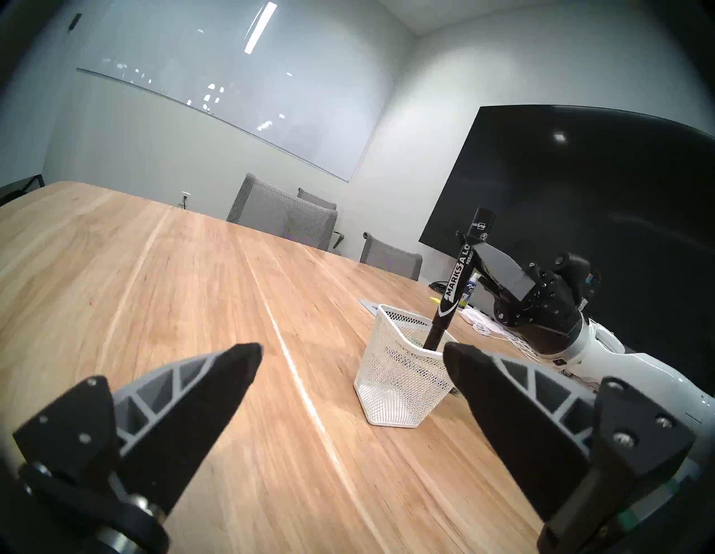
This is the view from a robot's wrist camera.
The point at column 157, row 150 has a depth from the camera of 1.98 m.
The distance from the camera to the point at column 548, row 246 is 1.12 m.
Of the point at column 228, row 445 and the point at column 91, row 274, nearest the camera position is the point at column 228, row 445.
The point at column 163, row 150 has a depth from the camera of 2.00 m.
The depth of the point at column 190, row 176 is 2.18 m.
The z-distance from the camera to the point at column 268, row 88 is 2.19 m.
